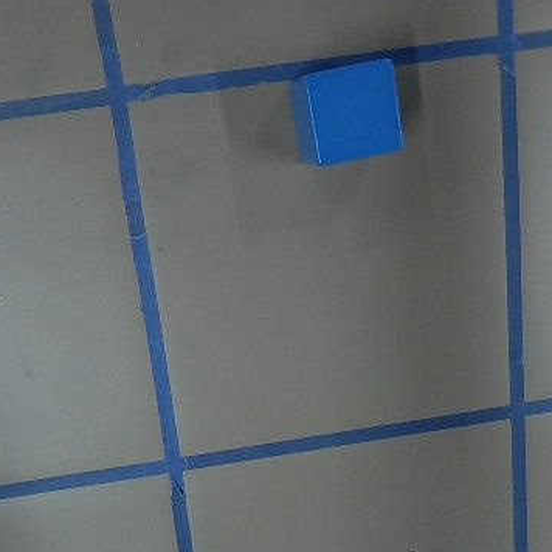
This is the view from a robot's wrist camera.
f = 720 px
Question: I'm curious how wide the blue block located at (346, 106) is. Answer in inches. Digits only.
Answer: 2.2

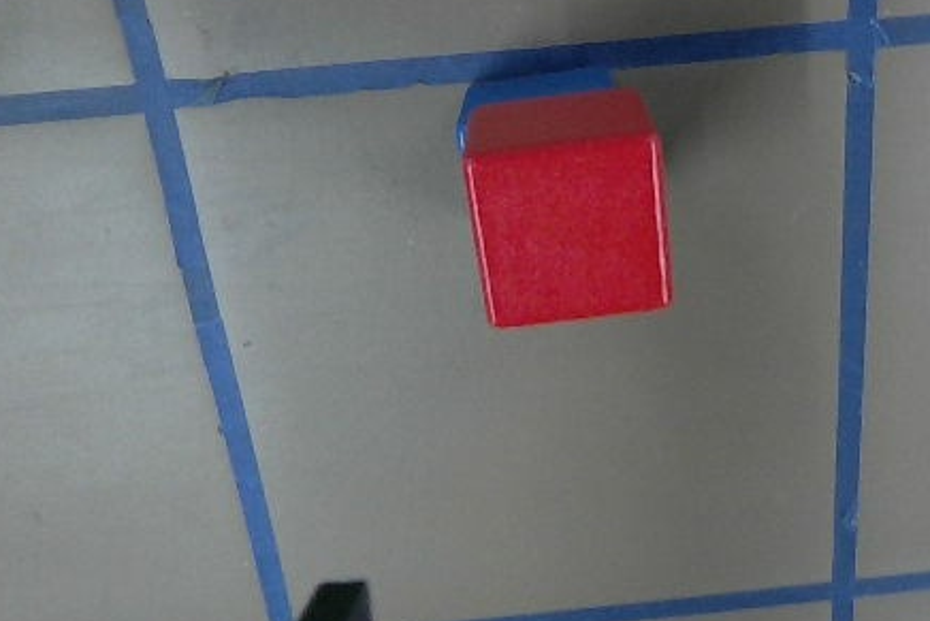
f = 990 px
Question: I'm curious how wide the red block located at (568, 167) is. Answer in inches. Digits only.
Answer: 1.9

